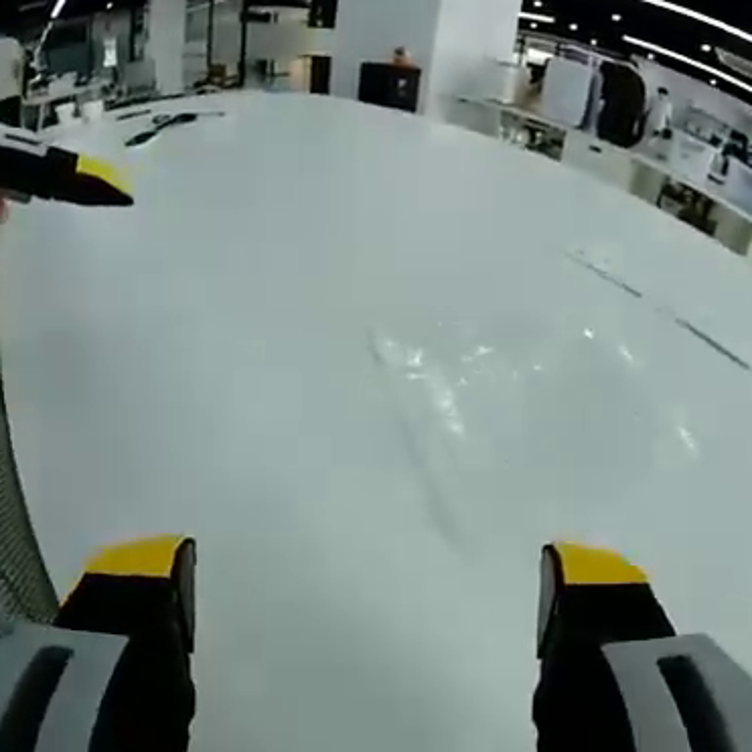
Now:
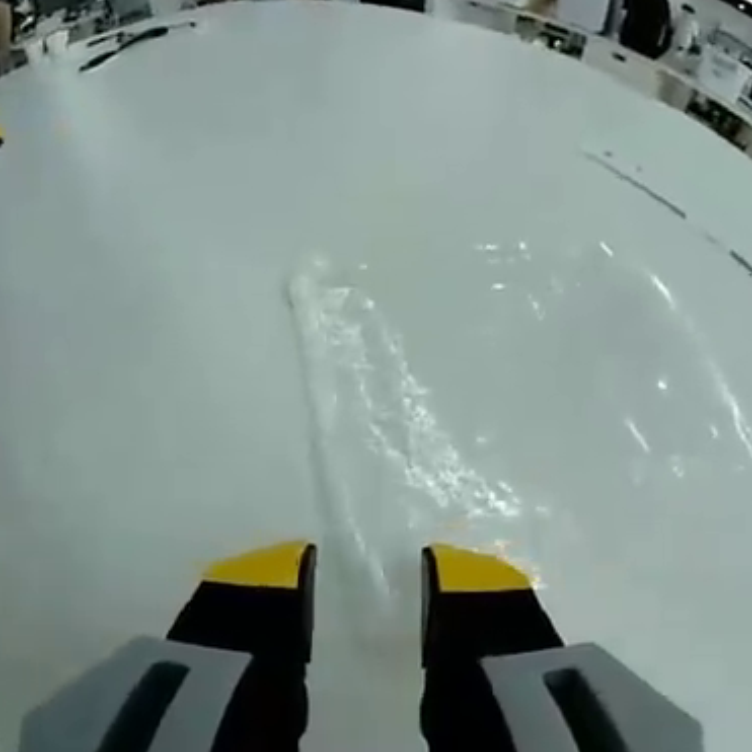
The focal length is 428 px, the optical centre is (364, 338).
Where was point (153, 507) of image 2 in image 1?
[305, 478]
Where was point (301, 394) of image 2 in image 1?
[395, 410]
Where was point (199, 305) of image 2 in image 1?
[311, 354]
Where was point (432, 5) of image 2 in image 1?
[424, 102]
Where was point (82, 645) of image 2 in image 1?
[252, 578]
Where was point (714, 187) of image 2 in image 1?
[671, 269]
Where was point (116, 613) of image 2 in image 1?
[283, 549]
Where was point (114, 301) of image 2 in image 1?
[241, 347]
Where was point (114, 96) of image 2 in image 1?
[171, 177]
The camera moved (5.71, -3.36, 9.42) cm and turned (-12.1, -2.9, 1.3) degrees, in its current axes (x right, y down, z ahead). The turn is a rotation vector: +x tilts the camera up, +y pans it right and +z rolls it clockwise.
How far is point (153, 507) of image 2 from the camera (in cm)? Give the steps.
In image 1: (305, 478)
Lens distortion: too large to triangulate
Depth ≈ 13.1 cm
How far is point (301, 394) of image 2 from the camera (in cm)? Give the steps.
In image 1: (395, 410)
Lens distortion: small
Corrected for the turn = (395, 410) rotated by (12.1, 2.9, -1.3) degrees = (417, 318)
Disparity in x = 417 - 301 = 116 px
Pixels from centre = 417 - 364 = 53 px
Depth = (focal length * move right - pixels from centre * move ahead) / disparity = (428 * 5.71 - 53 * 9.42) / 116 = (2443.88 - 499.26) / 116 = 1944.62 / 116 = 16.8 cm
